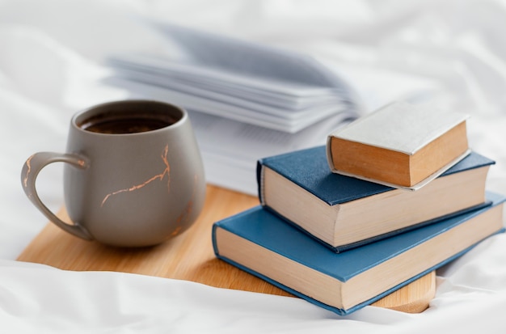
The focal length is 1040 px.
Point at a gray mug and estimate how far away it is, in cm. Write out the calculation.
Pixel: (126, 173)
Edge pixels: (24, 191), (200, 162)
Apparent size = sqrt((200 - 24)^2 + (191 - 162)^2) = 178 px
True size: about 12.3 cm
Distance from the camera = focal length * true size / apparent size = 1040 * 12.3 / 178 = 71.9 cm
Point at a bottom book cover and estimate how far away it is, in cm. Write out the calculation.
Pixel: (353, 265)
Edge pixels: (220, 258), (503, 229)
Apparent size = sqrt((503 - 220)^2 + (258 - 229)^2) = 284 px
True size: about 19.2 cm
Distance from the camera = focal length * true size / apparent size = 1040 * 19.2 / 284 = 70.3 cm
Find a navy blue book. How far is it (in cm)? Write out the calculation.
Pixel: (362, 199)
Edge pixels: (259, 196), (488, 204)
Apparent size = sqrt((488 - 259)^2 + (204 - 196)^2) = 229 px
True size: about 15.6 cm
Distance from the camera = focal length * true size / apparent size = 1040 * 15.6 / 229 = 70.8 cm
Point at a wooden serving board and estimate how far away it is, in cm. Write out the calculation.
Pixel: (188, 256)
Edge pixels: (33, 240), (434, 285)
Apparent size = sqrt((434 - 33)^2 + (285 - 240)^2) = 404 px
True size: about 29.2 cm
Distance from the camera = focal length * true size / apparent size = 1040 * 29.2 / 404 = 75.2 cm
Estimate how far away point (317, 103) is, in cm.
88.3
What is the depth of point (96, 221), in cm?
71.7
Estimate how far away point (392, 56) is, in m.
1.23
